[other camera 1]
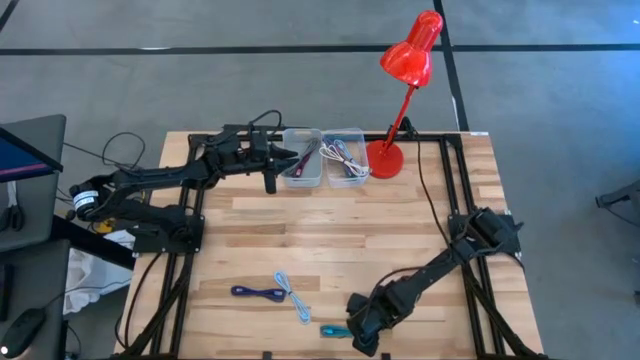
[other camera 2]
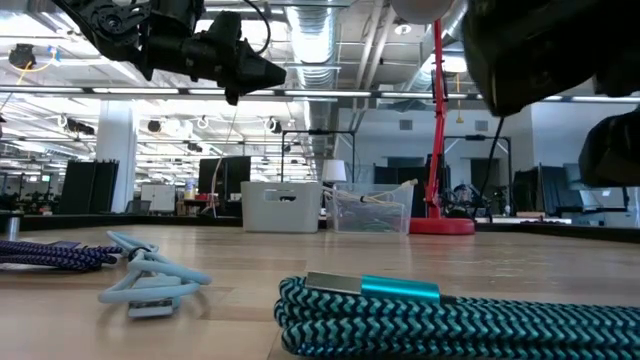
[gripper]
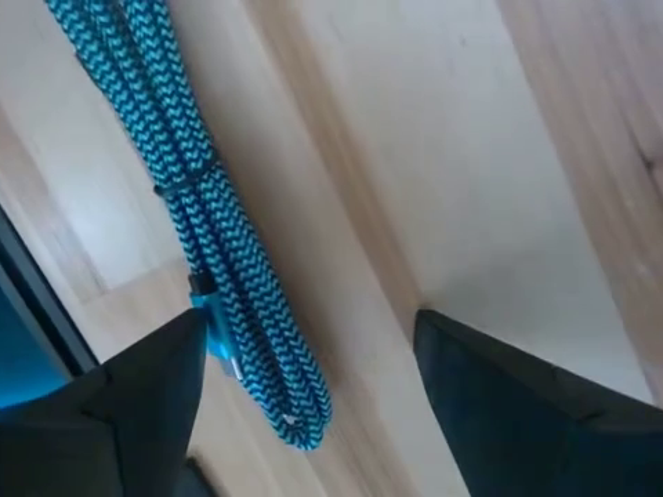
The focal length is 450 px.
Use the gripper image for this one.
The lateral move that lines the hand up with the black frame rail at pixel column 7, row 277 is 0.09 metres to the left.
